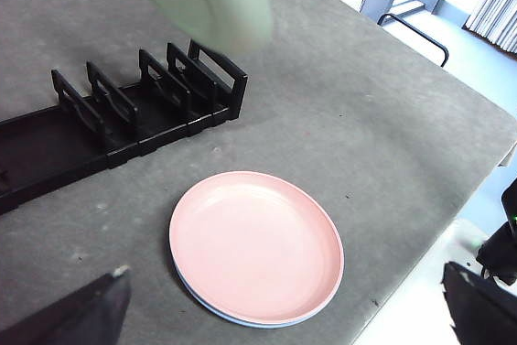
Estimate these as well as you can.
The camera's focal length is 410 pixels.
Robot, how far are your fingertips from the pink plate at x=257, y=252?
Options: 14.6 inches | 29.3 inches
14.6 inches
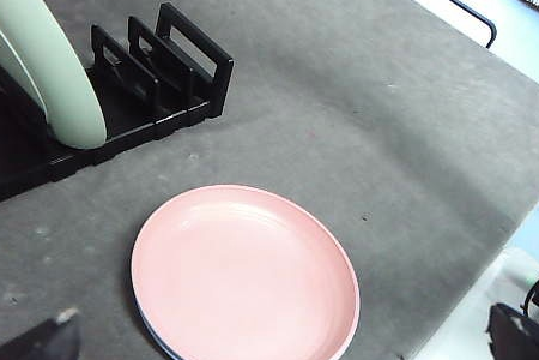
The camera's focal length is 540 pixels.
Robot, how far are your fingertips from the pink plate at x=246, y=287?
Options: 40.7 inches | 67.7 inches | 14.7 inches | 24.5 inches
14.7 inches
